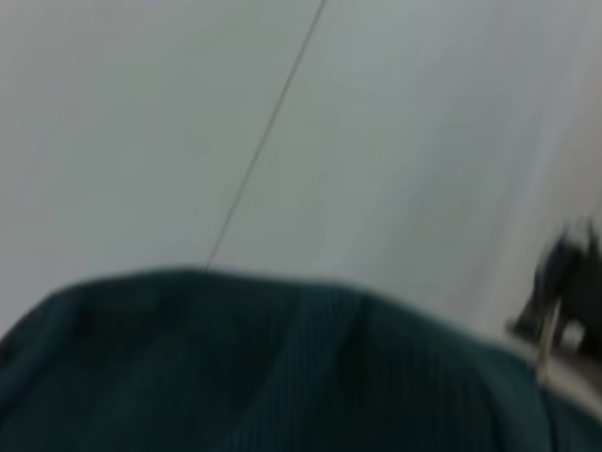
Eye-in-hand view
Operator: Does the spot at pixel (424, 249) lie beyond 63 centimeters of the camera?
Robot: yes
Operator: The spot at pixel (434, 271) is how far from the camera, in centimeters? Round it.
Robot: 115 centimeters
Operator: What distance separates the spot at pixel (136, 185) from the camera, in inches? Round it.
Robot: 26 inches
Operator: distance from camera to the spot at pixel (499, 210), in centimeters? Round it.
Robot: 125 centimeters
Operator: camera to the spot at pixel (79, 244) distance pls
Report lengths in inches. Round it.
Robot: 25 inches
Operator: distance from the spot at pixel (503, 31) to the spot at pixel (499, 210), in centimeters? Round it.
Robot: 28 centimeters
